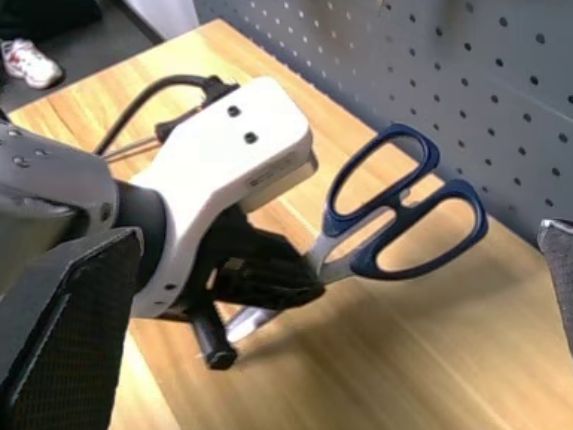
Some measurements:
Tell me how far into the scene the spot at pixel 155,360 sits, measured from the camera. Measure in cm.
36.8
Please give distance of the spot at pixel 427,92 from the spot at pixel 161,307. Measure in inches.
10.1
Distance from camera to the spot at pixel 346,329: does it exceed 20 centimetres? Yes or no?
yes
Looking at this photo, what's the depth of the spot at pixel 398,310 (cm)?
35.8
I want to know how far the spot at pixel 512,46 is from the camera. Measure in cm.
33.0
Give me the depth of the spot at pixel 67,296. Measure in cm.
7.3
